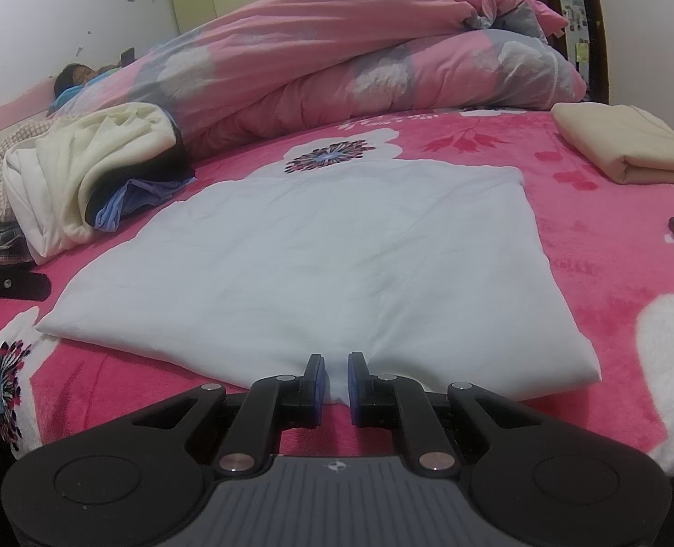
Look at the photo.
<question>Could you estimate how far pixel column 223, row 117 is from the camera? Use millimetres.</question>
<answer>663 mm.</answer>
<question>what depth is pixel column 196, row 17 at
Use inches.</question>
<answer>68.7 in.</answer>
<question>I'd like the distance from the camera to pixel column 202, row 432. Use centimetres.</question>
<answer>6.8 cm.</answer>
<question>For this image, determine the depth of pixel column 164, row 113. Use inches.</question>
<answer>21.8 in.</answer>
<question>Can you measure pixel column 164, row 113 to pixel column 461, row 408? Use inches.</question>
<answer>27.3 in.</answer>
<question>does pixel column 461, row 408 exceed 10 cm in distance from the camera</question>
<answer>No.</answer>
